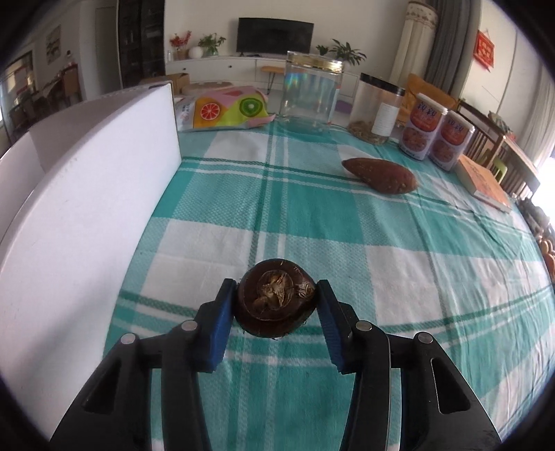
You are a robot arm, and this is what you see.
the round dark brown fruit vs the surface at (x=233, y=348) closest - the round dark brown fruit
the surface at (x=176, y=185) camera range - 206 mm
the fruit-print bag depth value - 274 mm
the surface at (x=284, y=145) distance to camera - 276 mm
